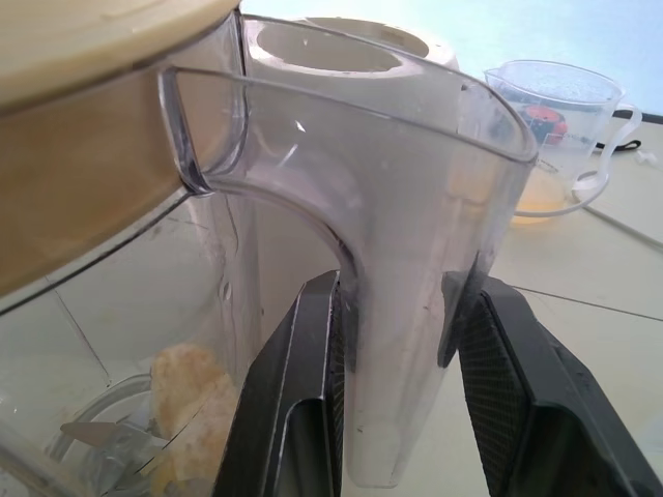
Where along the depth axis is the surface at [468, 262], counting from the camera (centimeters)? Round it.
8 cm
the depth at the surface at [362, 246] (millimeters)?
87 mm
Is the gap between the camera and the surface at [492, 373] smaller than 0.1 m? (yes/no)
yes
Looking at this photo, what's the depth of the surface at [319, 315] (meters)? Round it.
0.07 m
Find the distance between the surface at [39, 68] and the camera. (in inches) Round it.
3 in
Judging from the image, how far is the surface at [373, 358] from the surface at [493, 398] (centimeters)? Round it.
3 cm
